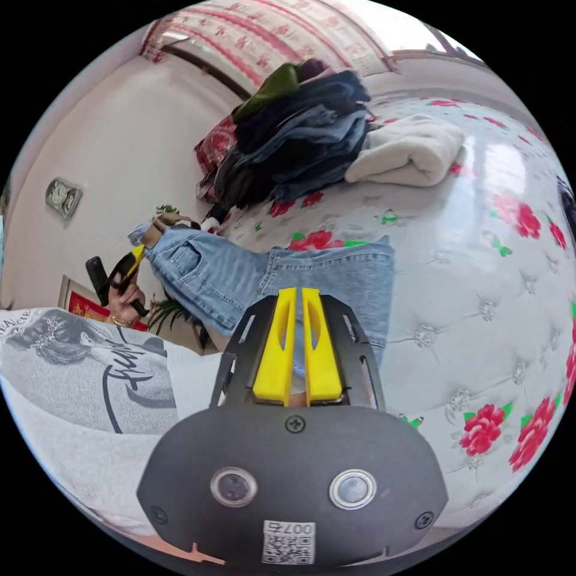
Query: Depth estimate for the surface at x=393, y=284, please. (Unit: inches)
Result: 10.7 inches.
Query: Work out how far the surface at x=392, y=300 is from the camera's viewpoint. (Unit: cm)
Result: 26.2 centimetres.
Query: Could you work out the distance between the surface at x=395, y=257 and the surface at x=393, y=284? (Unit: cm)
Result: Straight line: 6.6 centimetres.
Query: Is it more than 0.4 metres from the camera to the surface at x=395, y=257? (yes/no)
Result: No
